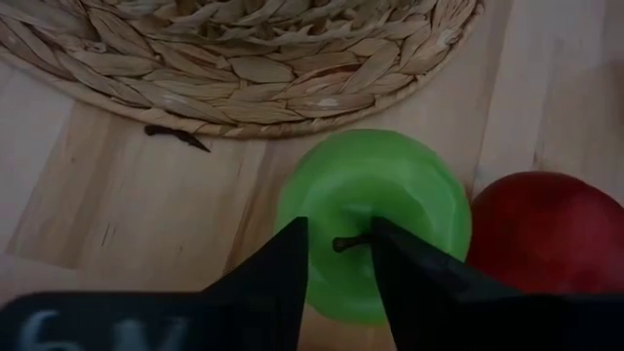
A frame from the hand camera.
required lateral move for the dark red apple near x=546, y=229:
right
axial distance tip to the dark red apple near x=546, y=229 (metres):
0.034
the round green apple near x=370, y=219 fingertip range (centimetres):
1.1
